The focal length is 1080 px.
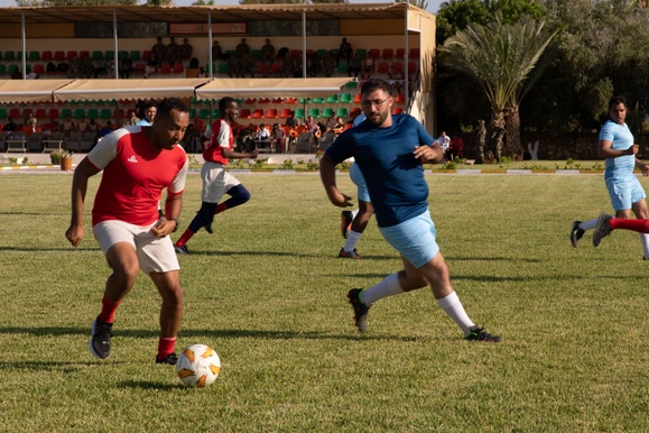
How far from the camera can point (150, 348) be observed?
781cm

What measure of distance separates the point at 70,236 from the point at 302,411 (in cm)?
187

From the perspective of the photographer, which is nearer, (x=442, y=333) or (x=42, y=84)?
(x=442, y=333)

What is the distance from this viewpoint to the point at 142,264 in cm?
708

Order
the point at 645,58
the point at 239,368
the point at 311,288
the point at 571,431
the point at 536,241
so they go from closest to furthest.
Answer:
the point at 571,431 < the point at 239,368 < the point at 311,288 < the point at 536,241 < the point at 645,58

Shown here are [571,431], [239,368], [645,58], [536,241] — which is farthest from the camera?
[645,58]

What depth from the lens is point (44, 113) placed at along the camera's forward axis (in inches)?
2222

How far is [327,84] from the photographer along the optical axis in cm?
4995

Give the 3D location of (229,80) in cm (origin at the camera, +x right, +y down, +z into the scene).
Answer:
(-452, -648, 5143)

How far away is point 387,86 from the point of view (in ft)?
25.4

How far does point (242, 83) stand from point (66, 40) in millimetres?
13956

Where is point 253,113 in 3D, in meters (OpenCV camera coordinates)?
(-3.52, -5.12, 54.02)

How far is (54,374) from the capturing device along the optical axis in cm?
701

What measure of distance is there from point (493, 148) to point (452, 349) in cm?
4310

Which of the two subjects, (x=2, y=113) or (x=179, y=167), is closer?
(x=179, y=167)

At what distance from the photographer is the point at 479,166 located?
41.7 metres

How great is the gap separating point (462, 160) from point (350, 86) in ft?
27.7

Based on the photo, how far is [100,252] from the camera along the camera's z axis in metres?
13.9

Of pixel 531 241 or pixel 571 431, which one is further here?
pixel 531 241

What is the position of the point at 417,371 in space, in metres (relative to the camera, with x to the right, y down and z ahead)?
(0.60, 0.99, 6.94)

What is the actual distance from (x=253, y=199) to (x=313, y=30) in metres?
33.9

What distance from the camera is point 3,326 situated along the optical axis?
8.75 meters

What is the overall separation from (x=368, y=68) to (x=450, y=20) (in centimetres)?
655
